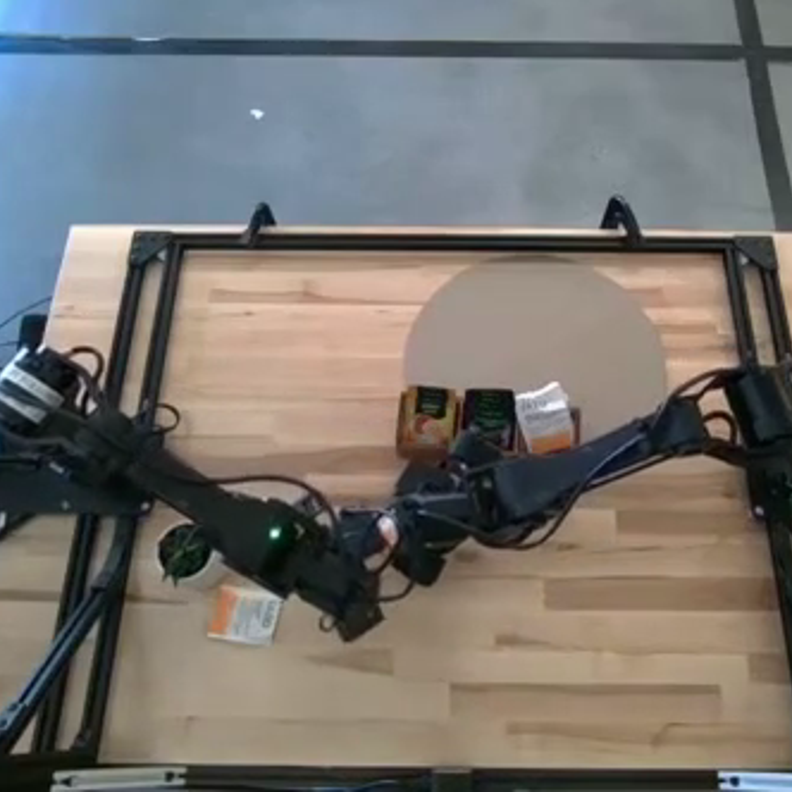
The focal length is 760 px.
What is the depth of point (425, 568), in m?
0.902
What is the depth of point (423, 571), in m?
0.900
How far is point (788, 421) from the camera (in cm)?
68.8
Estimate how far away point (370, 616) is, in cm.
85.5
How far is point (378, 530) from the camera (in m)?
0.869
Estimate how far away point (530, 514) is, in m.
0.760
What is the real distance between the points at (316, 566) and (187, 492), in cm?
15.3
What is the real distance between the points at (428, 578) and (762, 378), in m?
0.441
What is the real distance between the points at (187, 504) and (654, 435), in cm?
43.8
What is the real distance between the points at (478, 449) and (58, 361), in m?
0.485
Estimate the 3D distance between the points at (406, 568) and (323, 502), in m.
0.131
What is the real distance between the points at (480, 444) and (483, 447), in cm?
0.5
